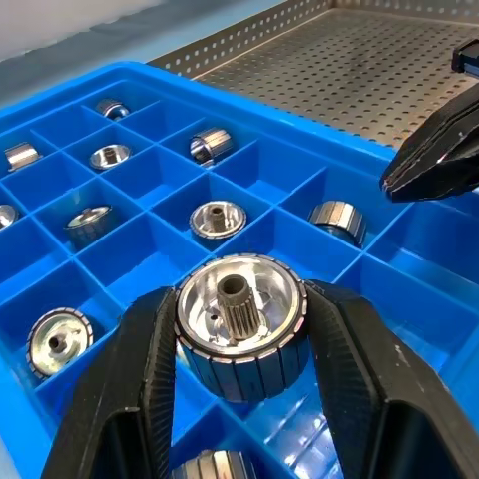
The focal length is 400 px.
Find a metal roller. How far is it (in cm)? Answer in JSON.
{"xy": [241, 306], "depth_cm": 8.7}
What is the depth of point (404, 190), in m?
0.134
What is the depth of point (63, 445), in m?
0.058
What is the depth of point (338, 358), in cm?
7.4
